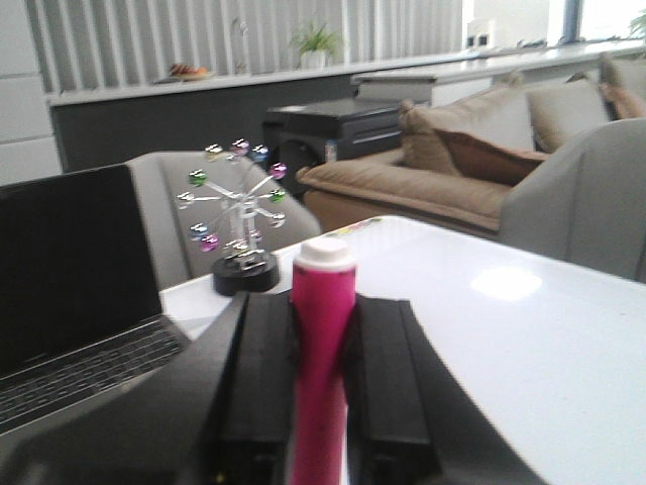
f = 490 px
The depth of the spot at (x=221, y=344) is 9.0 centimeters.
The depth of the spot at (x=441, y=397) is 8.1 centimeters.
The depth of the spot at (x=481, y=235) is 134.2 centimeters.
